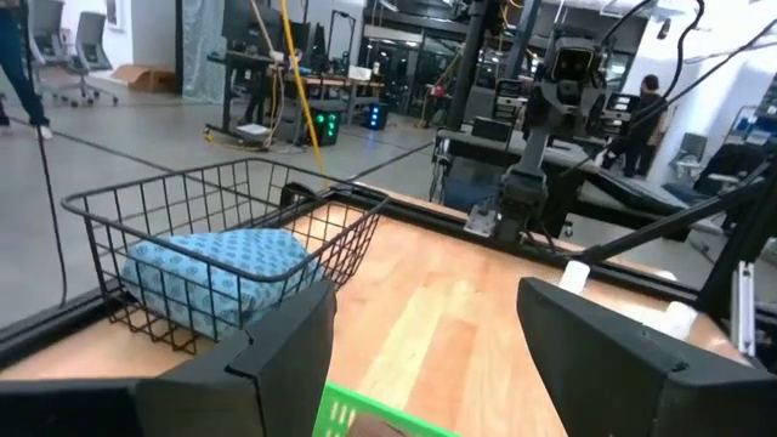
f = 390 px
Is the basket @ (344, 402) located on the left relative to the gripper in this image? (yes/no)
Yes.
What advance is still needed to bring the fingertips level with the basket @ (344, 402)? Roughly is fine.
Around 128 millimeters forward.
What's the along-axis gap between the gripper tips and the blue patterned cloth @ (260, 250)? Roughly is fine.
Looks like 296 millimeters.
Is the blue patterned cloth @ (260, 250) located at the right of the gripper, in this picture? (yes/no)
No.
